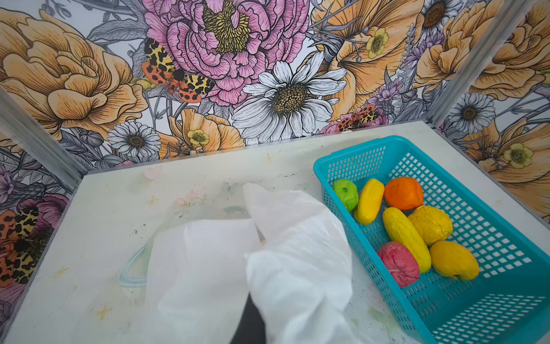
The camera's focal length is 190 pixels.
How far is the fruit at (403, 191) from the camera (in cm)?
40.3
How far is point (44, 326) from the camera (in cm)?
33.6
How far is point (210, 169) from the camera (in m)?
0.56
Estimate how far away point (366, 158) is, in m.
0.48
